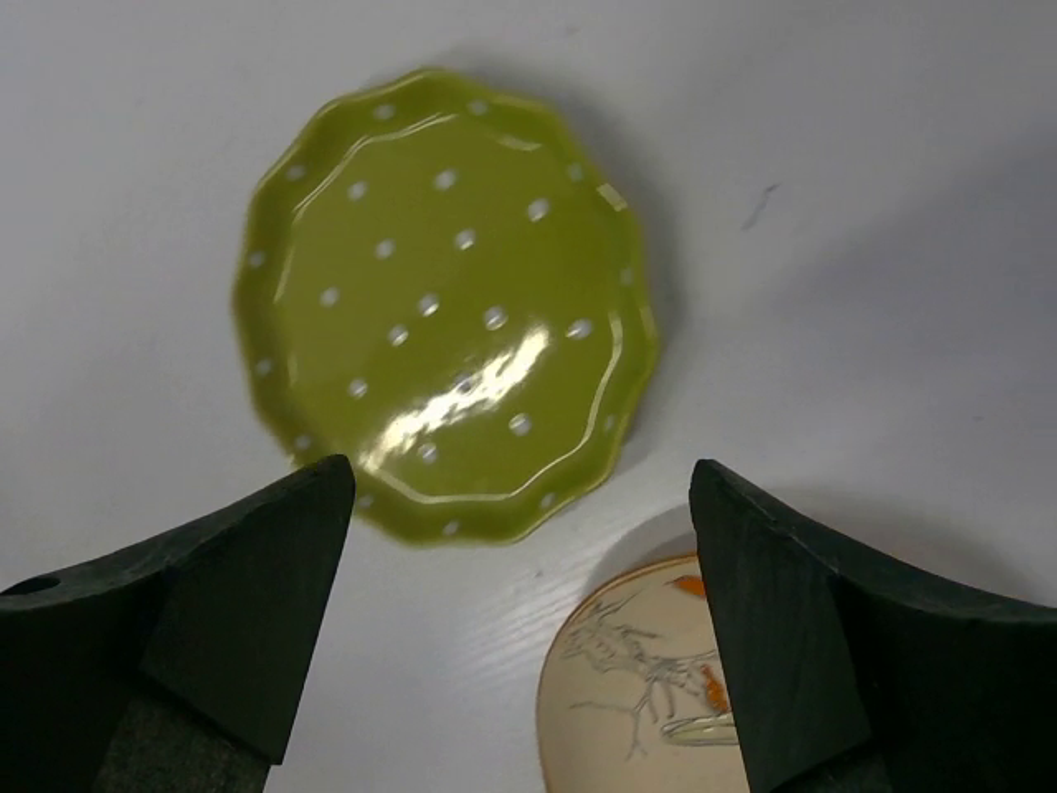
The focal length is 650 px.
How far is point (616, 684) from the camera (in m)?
0.28
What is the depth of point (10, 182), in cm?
35.7
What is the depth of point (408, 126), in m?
0.27
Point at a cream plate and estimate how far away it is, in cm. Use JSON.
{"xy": [661, 702], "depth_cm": 27.3}
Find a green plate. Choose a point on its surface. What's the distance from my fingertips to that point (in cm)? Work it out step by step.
Where the fingertips would meet: pixel (518, 473), depth ~ 14.9 cm
Green plate: pixel (446, 306), depth ~ 27.8 cm
Forward = object depth - fingertip depth = 27.8 - 14.9 = 12.9 cm
Right of the fingertips ~ -3.5 cm
Down from the fingertips ~ -5.6 cm
Distance = sqrt(forward**2 + right**2 + down**2) = sqrt(12.9**2 + (-3.5)**2 + (-5.6)**2) = 14.5 cm
